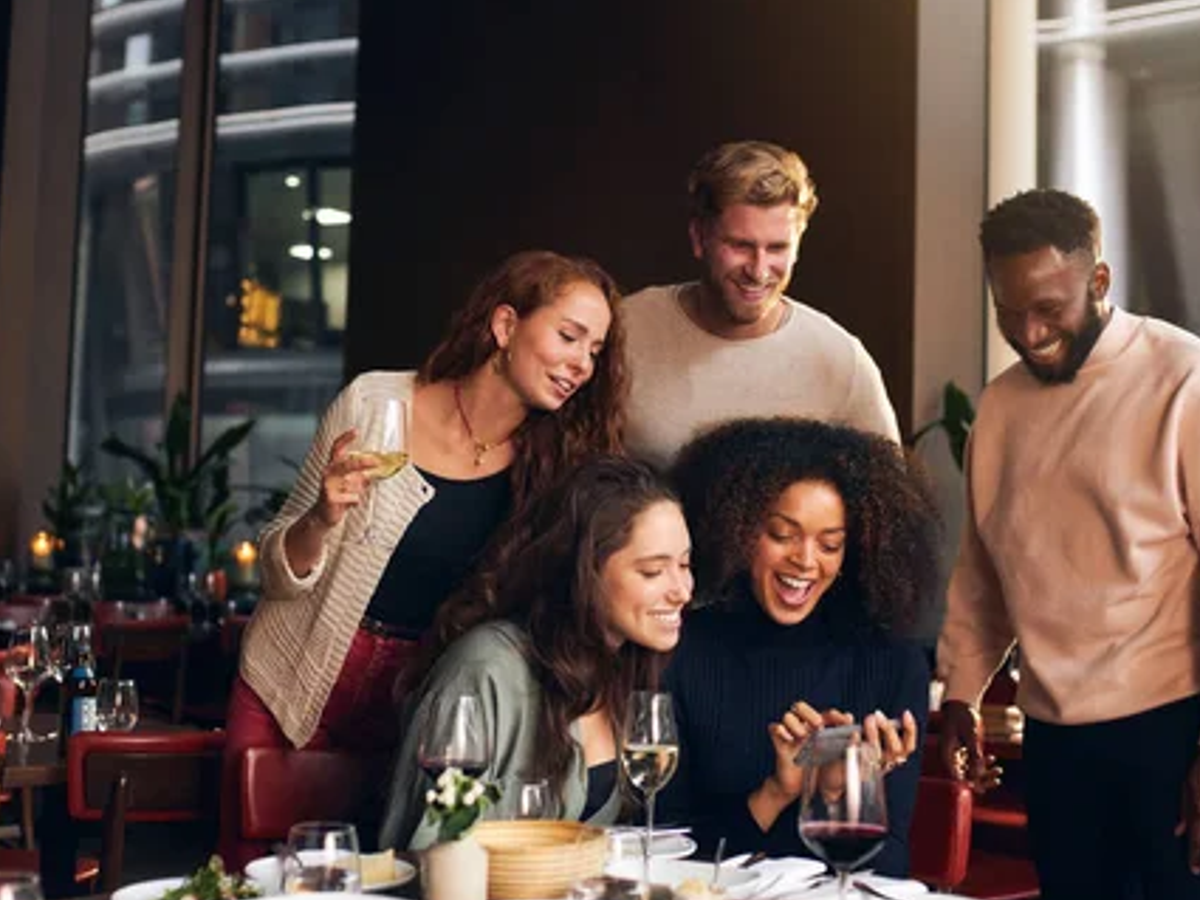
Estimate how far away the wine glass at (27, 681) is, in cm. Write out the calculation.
Opposite edges: (27, 625), (27, 742)
Physical size ≈ 24.5 cm
Apparent size = 742 - 625 = 117 px
Focal length ≈ 1730 px
Depth = focal length * physical size / apparent size = 1730 * 24.5 / 117 = 362.3 cm
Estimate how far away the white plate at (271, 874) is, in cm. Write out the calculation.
Opposite edges: (247, 876), (414, 873)
Physical size ≈ 17.7 cm
Apparent size = sqrt((414 - 247)^2 + (876 - 873)^2) = 167 px
Depth = focal length * physical size / apparent size = 1730 * 17.7 / 167 = 183.4 cm
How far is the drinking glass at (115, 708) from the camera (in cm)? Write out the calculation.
Opposite edges: (118, 678), (118, 731)
Physical size ≈ 10.9 cm
Apparent size = 731 - 678 = 53 px
Depth = focal length * physical size / apparent size = 1730 * 10.9 / 53 = 355.8 cm
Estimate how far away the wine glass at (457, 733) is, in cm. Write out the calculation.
Opposite edges: (467, 694), (468, 776)
Physical size ≈ 8.9 cm
Apparent size = sqrt((468 - 467)^2 + (776 - 694)^2) = 82 px
Depth = focal length * physical size / apparent size = 1730 * 8.9 / 82 = 187.8 cm
